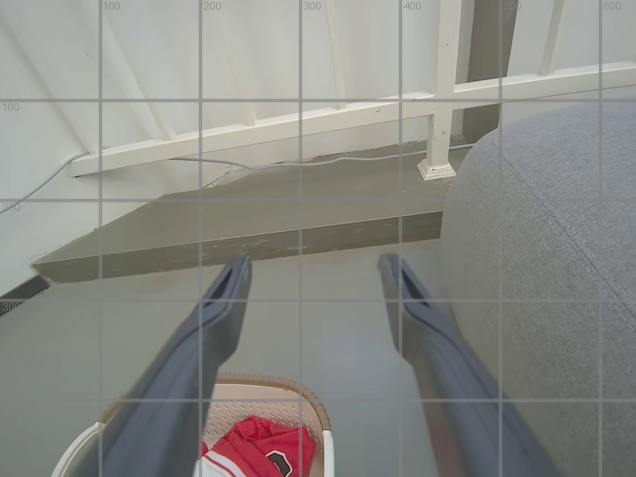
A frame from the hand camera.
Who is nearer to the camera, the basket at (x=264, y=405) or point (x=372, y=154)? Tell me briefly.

The basket at (x=264, y=405), I think.

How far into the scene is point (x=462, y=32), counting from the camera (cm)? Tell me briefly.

About 79.7 centimetres from the camera.

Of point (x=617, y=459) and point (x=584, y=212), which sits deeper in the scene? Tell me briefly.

The farther one is point (x=584, y=212).

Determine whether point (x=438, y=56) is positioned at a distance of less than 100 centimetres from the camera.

Yes.

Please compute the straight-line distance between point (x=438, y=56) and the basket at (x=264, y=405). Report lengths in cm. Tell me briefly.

Around 65.0 centimetres, point to point.

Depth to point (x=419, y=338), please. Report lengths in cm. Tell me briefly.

Somewhere near 7.9 centimetres.

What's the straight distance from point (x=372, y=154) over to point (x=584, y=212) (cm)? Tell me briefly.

My estimate is 67.7 centimetres.

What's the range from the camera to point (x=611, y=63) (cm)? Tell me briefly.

Maybe 61.7 centimetres.

